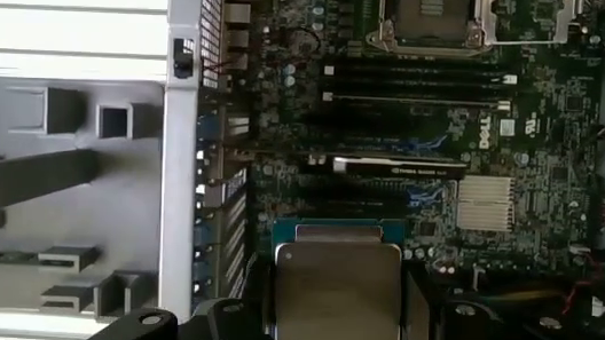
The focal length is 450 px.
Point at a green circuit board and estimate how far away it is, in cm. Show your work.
Pixel: (526, 132)
Opposite edges: (236, 85), (599, 85)
Span in pixels = 599 - 236 = 363 px
Physical span: about 29.8 cm
Distance = focal length * physical span / span in pixels = 450 * 29.8 / 363 = 36.9 cm
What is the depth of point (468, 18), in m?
0.36
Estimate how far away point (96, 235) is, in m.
0.40
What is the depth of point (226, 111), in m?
0.27
